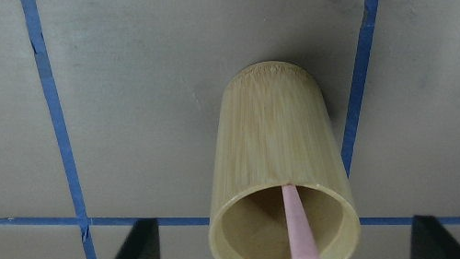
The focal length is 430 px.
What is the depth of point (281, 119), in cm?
24.9
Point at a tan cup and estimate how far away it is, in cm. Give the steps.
Location: (274, 140)
Endpoints: (213, 193), (339, 157)
Apparent span = sqrt((339 - 213)**2 + (193 - 157)**2) = 131 px
Physical span ~ 7.4 cm
Depth = focal length * physical span / apparent span = 430 * 7.4 / 131 = 24.3 cm
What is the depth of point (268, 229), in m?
0.275
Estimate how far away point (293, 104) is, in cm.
26.6
